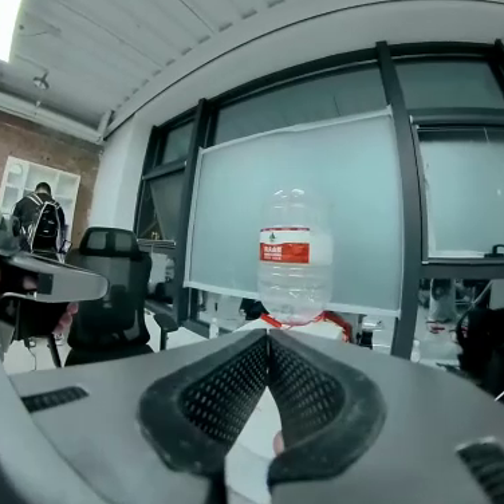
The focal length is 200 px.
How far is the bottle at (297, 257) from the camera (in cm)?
58.9
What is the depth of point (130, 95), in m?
1.89
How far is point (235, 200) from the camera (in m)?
1.49
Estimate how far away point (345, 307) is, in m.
1.06
